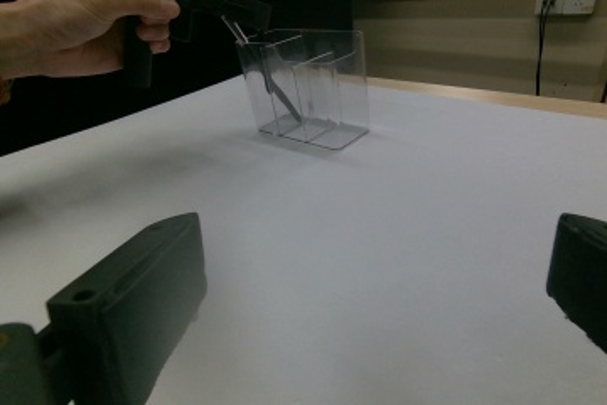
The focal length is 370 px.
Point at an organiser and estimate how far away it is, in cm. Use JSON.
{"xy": [333, 76], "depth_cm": 32.8}
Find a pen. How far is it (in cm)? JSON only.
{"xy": [285, 103], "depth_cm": 37.2}
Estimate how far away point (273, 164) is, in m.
0.354
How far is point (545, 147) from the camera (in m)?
0.320
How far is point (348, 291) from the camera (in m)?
0.211
